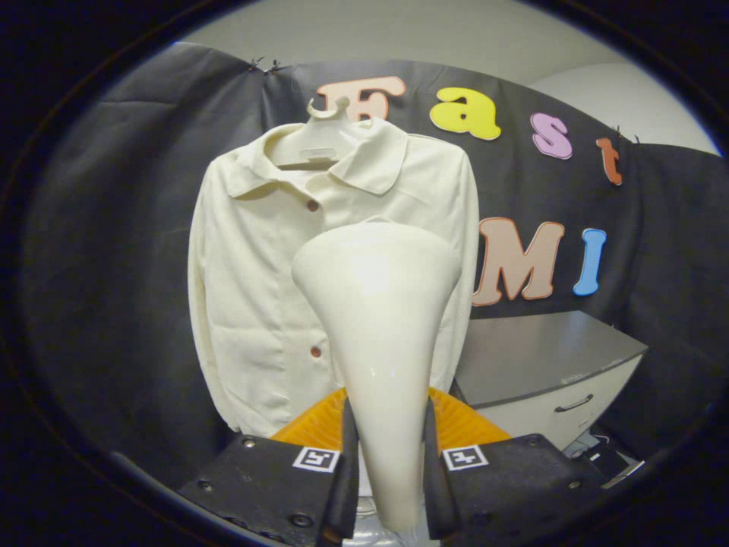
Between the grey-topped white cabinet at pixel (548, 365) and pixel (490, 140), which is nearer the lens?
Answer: The grey-topped white cabinet at pixel (548, 365) is nearer.
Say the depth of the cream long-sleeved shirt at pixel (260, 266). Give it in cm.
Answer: Looks like 29.9 centimeters.
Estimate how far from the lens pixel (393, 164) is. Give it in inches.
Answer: Close to 10.9 inches.
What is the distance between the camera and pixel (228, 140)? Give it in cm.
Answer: 50.5 centimeters, roughly.
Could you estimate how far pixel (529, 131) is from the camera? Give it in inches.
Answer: Looks like 22.5 inches.
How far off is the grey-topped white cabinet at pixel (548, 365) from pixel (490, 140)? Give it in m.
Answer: Best guess: 0.728 meters.
